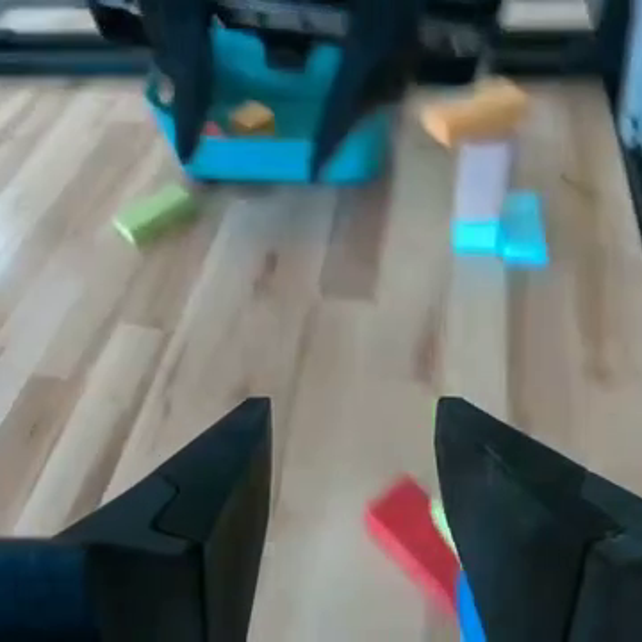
From the end effector fingertips to the green block at (166, 207) it is 395 mm.
Right now, the red block at (400, 525) is 198 mm from the gripper tips.
